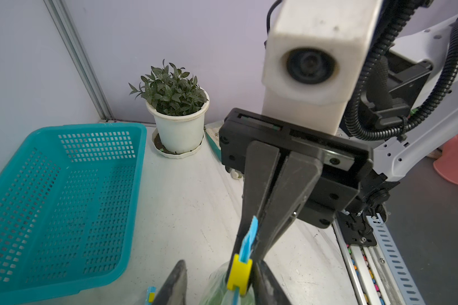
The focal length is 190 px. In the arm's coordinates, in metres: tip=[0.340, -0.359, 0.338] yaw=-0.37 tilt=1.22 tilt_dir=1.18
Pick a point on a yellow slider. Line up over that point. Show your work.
Yellow slider: pixel (239, 275)
Spot straight below the gripper: (224, 270)
Error right in the image ≈ 0.007 m
Error up in the image ≈ -0.002 m
Image right, in the arm's axes = (cos(yaw), sin(yaw)) = (cos(-0.37), sin(-0.37)) = (0.932, -0.362)
Image up, in the arm's axes = (-sin(yaw), cos(yaw)) = (0.362, 0.932)
Move = error right · image right + error up · image up = 0.007 · (0.932, -0.362) + (-0.002) · (0.362, 0.932) = (0.006, -0.004) m
Target = tip + move = (0.340, -0.359) + (0.006, -0.004) = (0.346, -0.363) m
Distance to move = √(0.006² + (-0.004)²) = 0.007 m
Lined up before the move (within 0.02 m)? 0.007 < 0.02, so yes
